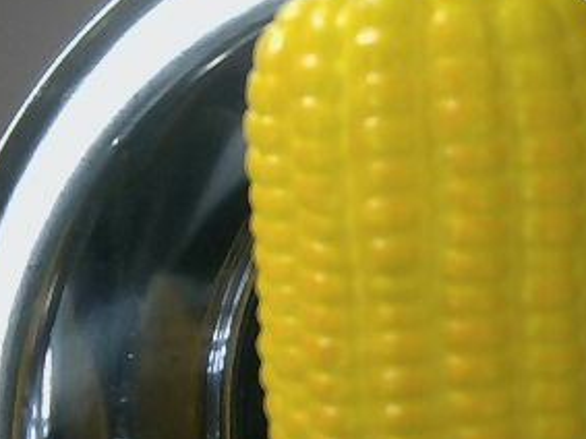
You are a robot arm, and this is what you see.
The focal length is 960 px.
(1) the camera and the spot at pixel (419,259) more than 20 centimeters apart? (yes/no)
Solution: No.
